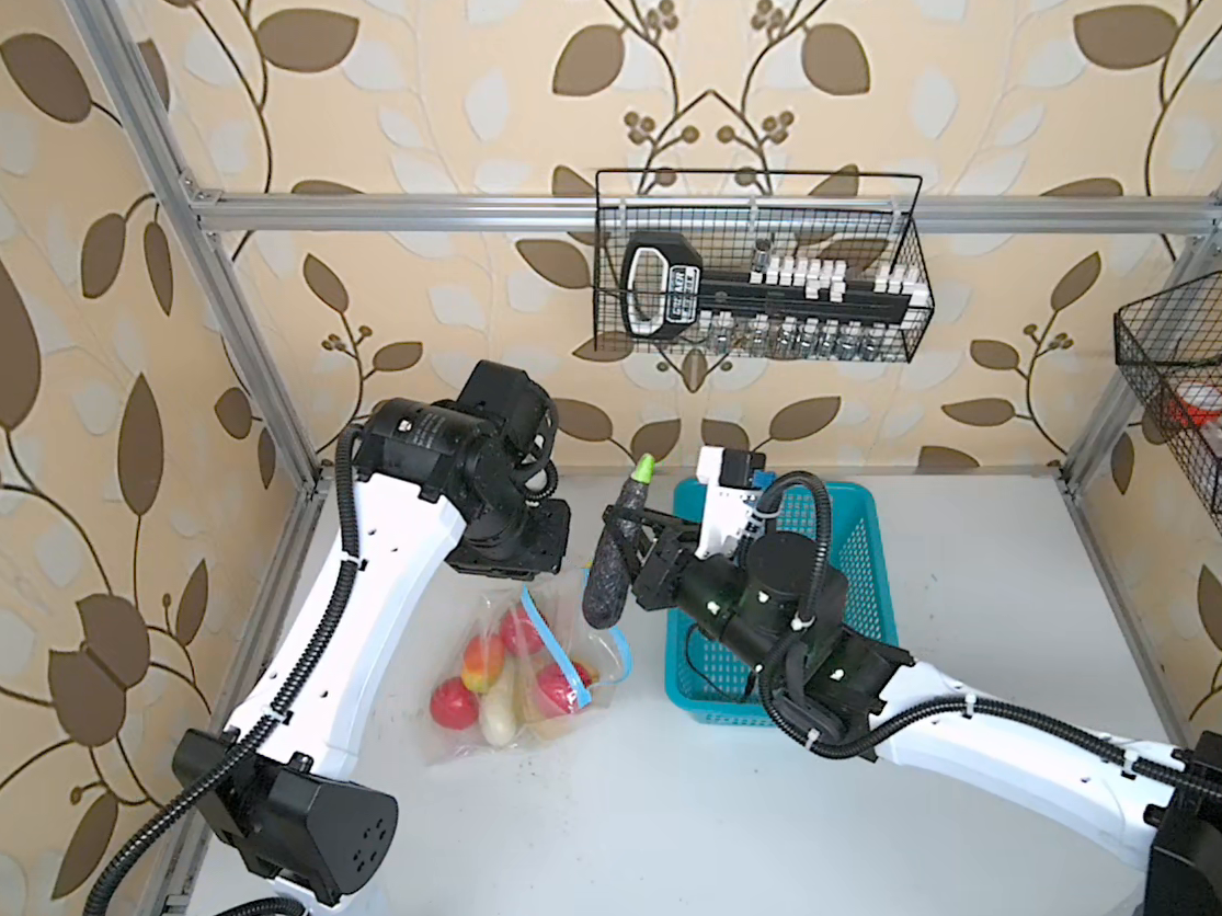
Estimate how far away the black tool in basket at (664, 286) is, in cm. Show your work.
Actual span ≈ 11.6 cm
Edge pixels: (664, 231), (664, 340)
Span in the image = 340 - 231 = 109 px
Focal length ≈ 810 px
Depth = focal length · actual span / span in the image = 810 · 11.6 / 109 = 86.2 cm
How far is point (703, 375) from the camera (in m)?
1.126
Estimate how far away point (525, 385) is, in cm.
60.3
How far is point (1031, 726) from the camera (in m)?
0.502
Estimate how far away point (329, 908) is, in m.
0.503
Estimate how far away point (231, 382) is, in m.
1.084
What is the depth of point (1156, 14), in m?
0.789
